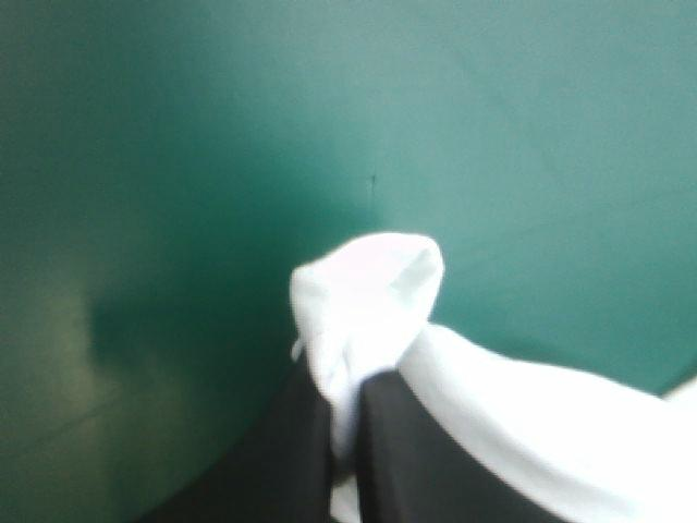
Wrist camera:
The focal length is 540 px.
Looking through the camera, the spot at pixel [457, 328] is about 138 mm away.
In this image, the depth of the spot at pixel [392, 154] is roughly 129 mm.
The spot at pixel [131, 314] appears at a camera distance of 129 mm.
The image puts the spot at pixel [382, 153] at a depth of 129 mm.
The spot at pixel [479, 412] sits 129 mm from the camera.
